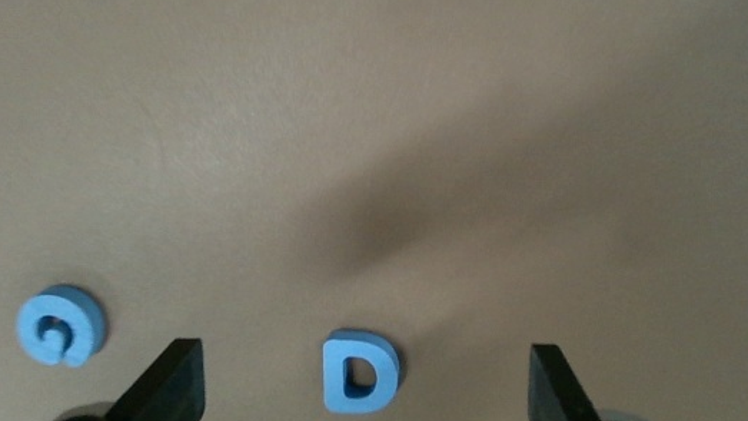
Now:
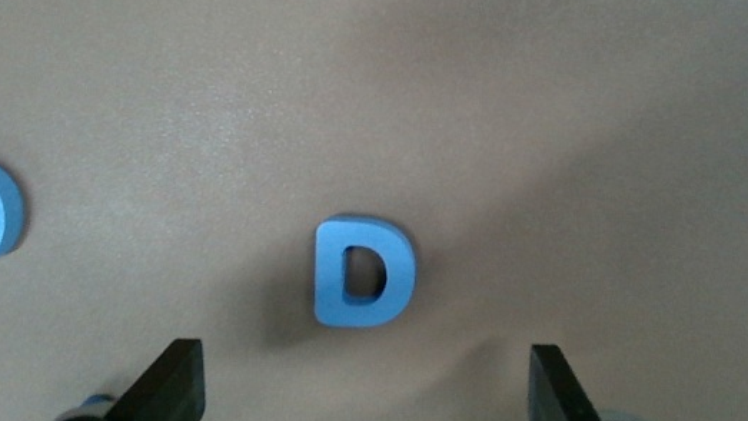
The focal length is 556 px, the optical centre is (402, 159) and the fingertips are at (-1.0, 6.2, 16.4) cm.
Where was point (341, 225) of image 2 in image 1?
[341, 342]
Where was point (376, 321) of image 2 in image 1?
[370, 410]
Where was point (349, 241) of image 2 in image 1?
[348, 353]
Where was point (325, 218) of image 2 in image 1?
[329, 333]
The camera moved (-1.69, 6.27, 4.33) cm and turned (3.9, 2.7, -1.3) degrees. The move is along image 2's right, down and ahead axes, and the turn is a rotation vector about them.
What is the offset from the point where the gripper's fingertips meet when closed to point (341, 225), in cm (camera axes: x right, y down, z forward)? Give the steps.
Match in image 1: (341, 342)
Lens distortion: small
Corrected for the turn = (341, 342) rotated by (-3.9, -2.7, 1.3) degrees = (308, 385)
Disparity in y = 385 − 225 = 160 px
Pixels from centre = 385 − 159 = 226 px
Depth = (focal length × move down − pixels from centre × move ahead) / disparity = (556 × 6.27 − 226 × 4.33) / 160 = (3486.12 − 978.58) / 160 = 2507.54 / 160 = 15.7 cm
Right of the camera = (x − centre x) × depth / focal length = (341 − 402) × 15.7 / 556 = -1.7 cm
Down from the camera = (y − centre y) × depth / focal length = (225 − 159) × 15.7 / 556 = 1.9 cm
From the fingertips = (right, down, depth) − fingertips = (-1.7, 1.9, 15.7) − (-1.0, 6.2, 16.4) = (-0.7, -4.3, -0.7) cm
Is that point where the fingertips would close? no
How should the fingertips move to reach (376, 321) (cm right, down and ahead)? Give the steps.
Match in image 1: (370, 410)
Lens distortion: small
Corrected for the turn = (370, 410) rotated by (-3.9, -2.7, 1.3) degrees = (336, 457)
Disparity in y = 457 − 321 = 136 px
Pixels from centre = 457 − 159 = 298 px
Depth = (focal length × move down − pixels from centre × move ahead) / disparity = (556 × 6.27 − 298 × 4.33) / 136 = (3486.12 − 1290.34) / 136 = 2195.78 / 136 = 16.1 cm
Right of the camera = (x − centre x) × depth / focal length = (376 − 402) × 16.1 / 556 = -0.8 cm
Down from the camera = (y − centre y) × depth / focal length = (321 − 159) × 16.1 / 556 = 4.7 cm
From the fingertips = (right, down, depth) − fingertips = (-0.8, 4.7, 16.1) − (-1.0, 6.2, 16.4) = (0.2, -1.5, -0.3) cm
Is that point where the fingertips would close? maybe
